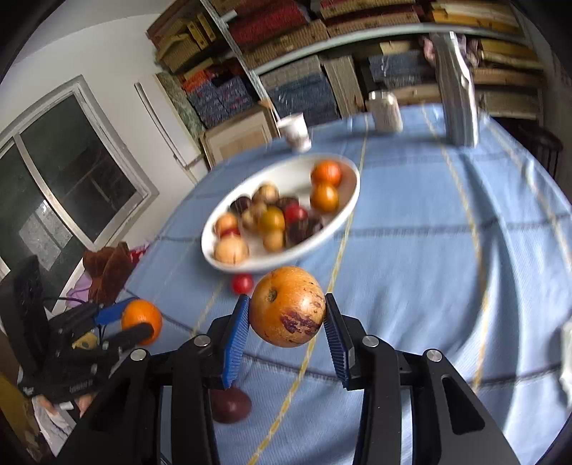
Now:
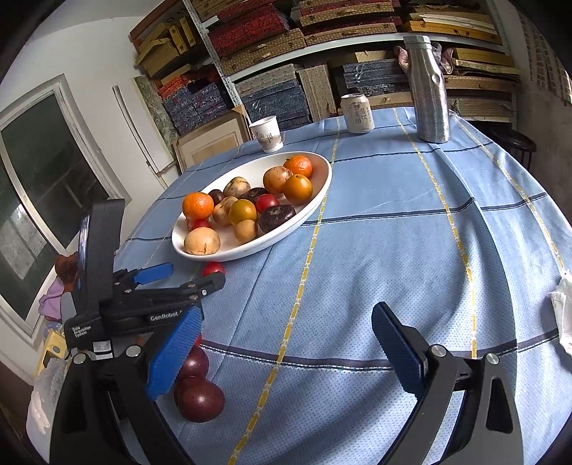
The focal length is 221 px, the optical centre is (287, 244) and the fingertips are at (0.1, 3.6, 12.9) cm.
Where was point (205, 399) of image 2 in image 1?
[232, 403]
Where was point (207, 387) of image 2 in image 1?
[235, 392]
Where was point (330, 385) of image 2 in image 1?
[345, 399]
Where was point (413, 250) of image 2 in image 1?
[435, 271]
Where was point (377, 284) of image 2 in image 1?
[398, 305]
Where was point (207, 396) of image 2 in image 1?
[234, 400]
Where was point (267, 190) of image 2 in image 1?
[296, 199]
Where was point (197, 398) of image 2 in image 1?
[226, 401]
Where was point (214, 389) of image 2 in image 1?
[241, 394]
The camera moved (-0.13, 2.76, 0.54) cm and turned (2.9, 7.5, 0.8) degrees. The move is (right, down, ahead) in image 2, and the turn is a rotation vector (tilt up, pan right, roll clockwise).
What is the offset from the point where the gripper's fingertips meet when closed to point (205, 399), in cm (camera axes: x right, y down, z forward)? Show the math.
Same point in image 1: (232, 403)
Lens distortion: too large to triangulate
Estimated depth ≈ 11.9 cm
Right of the camera ≈ -5.8 cm
Down from the camera ≈ 11.0 cm
From the fingertips = (right, down, depth) - fingertips = (-5.8, 11.0, 11.9) - (0.1, 3.6, 12.9) = (-5.9, 7.4, -1.0) cm
If I closed now, would that point be between the fingertips? no
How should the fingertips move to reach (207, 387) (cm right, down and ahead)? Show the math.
Same point in image 1: (235, 392)
Lens distortion: too large to triangulate
Estimated depth ≈ 12.9 cm
Right of the camera ≈ -5.8 cm
Down from the camera ≈ 10.5 cm
From the fingertips = (right, down, depth) - fingertips = (-5.8, 10.5, 12.9) - (0.1, 3.6, 12.9) = (-5.9, 6.9, 0.0) cm
If I closed now, would that point be between the fingertips? no
